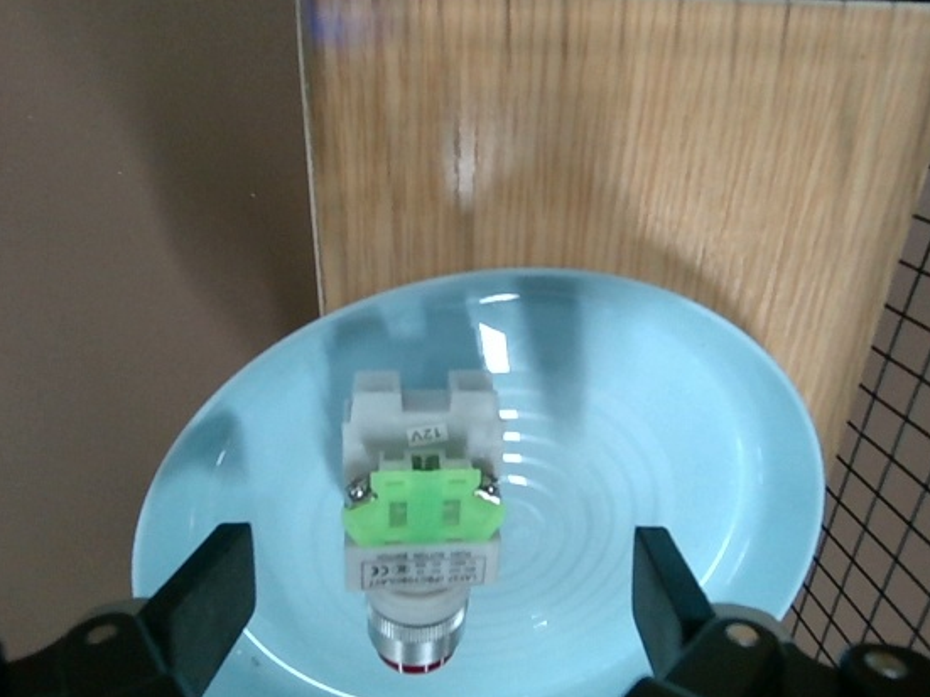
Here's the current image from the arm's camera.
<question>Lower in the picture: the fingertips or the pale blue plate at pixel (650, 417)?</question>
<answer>The fingertips</answer>
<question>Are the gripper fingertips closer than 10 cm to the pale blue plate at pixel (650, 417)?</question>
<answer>Yes</answer>
